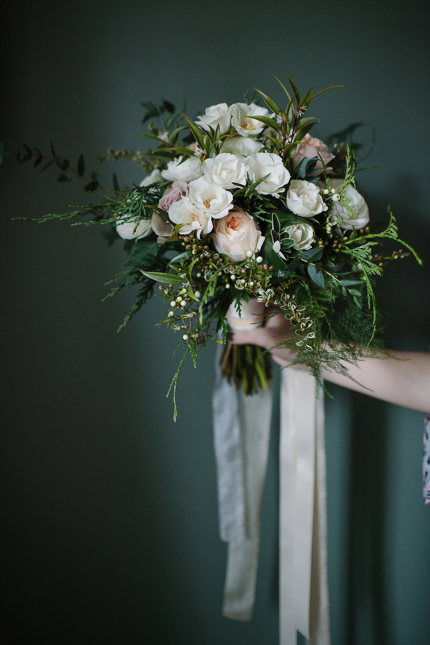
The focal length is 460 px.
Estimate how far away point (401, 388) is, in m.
0.716
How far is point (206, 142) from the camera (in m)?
0.638
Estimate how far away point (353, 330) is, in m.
0.670
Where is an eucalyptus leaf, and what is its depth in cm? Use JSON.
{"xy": [164, 277], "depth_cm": 60.3}
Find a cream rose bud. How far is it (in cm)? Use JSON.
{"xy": [237, 235], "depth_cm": 59.6}
